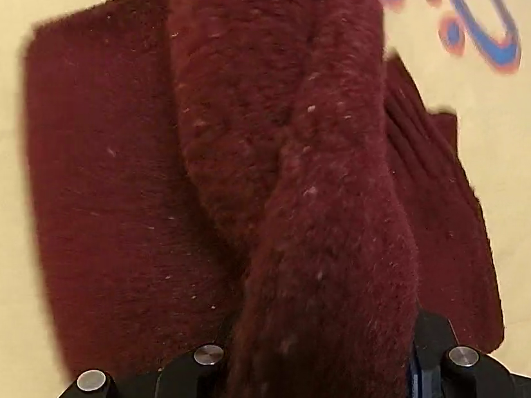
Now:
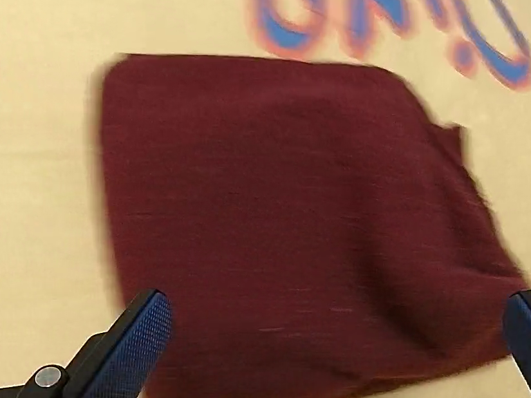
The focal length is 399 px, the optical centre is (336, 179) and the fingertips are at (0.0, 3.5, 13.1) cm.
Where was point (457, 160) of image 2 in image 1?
[445, 149]
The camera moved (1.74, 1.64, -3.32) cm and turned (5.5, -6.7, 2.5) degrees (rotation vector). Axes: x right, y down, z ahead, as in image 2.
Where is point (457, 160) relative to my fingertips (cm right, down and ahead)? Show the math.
Match in image 1: (445, 149)
Lens distortion: small
With the camera's turn undone = (445, 149) rotated by (-5.5, 6.7, -2.5) degrees = (496, 181)
Shift in x = 496 − 457 = 39 px
Pixels from centre = 496 − 336 = 160 px
Depth = (focal length × move right − pixels from centre × move ahead) ÷ shift = (399 × 1.74 − 160 × (-3.32)) ÷ 39 = (694.26 − (-531.2)) ÷ 39 = 1225.46 ÷ 39 = 31.4 cm
Right of the camera ≈ 9.8 cm
Down from the camera ≈ -1.5 cm
Offset = (right, down, depth) − fingertips = (9.8, -1.5, 31.4) − (0.0, 3.5, 13.1) = (9.8, -5.0, 18.3) cm
If I closed now, would that point be between the fingertips? no
